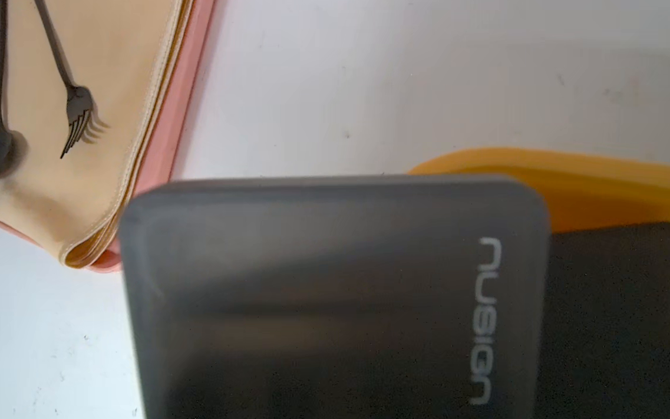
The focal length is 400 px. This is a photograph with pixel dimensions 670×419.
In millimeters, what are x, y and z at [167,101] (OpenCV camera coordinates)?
(-100, -59, 244)

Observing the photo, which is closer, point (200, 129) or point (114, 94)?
point (200, 129)

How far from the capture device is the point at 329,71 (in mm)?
213

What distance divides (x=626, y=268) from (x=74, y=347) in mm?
298

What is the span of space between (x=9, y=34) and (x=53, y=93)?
7.7cm

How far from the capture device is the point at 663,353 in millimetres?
94

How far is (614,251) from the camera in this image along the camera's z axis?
102 mm

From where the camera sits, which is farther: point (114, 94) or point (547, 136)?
point (114, 94)

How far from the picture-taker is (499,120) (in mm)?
177

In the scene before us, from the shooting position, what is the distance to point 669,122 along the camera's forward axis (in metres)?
0.153

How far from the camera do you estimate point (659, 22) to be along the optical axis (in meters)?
0.161

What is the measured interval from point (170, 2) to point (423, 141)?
0.181m

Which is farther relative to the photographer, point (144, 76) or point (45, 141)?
point (45, 141)

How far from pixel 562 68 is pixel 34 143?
33.0cm

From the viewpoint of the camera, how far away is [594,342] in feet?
0.329

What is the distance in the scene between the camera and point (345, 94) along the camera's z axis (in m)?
0.208

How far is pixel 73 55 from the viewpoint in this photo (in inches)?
11.20

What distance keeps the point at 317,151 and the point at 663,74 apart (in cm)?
14.7

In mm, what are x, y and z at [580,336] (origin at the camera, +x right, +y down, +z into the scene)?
(65, 32, 102)

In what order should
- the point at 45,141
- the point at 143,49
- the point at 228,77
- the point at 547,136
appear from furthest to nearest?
1. the point at 45,141
2. the point at 143,49
3. the point at 228,77
4. the point at 547,136

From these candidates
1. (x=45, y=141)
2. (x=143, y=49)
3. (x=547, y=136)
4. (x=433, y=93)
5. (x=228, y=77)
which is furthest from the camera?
(x=45, y=141)

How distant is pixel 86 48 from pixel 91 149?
0.225ft

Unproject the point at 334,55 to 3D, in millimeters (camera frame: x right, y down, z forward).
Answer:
(0, -73, 214)
